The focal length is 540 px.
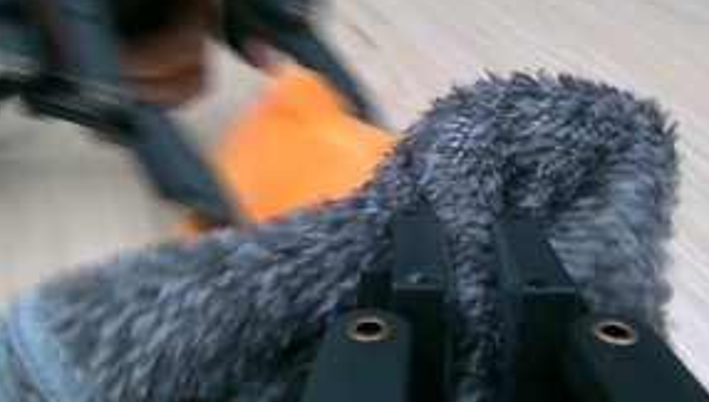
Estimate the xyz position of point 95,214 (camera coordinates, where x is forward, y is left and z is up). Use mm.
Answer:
(294, 134, -7)

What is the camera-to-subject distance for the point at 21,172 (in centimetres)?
32.4

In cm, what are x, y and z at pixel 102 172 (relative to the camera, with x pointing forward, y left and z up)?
(31.9, 14.1, 1.6)

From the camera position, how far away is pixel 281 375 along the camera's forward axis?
8.6 cm

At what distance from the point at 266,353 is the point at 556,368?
43mm

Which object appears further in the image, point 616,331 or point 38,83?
point 38,83

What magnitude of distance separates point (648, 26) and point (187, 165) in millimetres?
387

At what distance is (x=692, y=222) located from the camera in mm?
254

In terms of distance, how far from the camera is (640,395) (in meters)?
0.05

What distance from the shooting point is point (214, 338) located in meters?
0.08

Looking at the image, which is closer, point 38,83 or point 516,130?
point 516,130

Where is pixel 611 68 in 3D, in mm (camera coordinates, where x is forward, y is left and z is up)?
(354, -176, 91)

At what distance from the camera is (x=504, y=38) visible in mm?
392

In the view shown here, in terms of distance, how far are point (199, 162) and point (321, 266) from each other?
68 mm

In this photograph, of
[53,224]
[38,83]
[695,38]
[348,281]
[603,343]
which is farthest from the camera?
[695,38]

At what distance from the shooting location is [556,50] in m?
0.37

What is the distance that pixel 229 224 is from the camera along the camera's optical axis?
137 mm

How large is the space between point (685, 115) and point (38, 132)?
0.40 meters

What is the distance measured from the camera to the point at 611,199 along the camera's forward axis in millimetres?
79

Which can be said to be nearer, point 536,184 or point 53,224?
point 536,184

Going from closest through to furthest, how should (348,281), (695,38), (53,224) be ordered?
(348,281), (53,224), (695,38)

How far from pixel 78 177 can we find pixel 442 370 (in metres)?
0.30

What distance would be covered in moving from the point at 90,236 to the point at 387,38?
0.24 metres
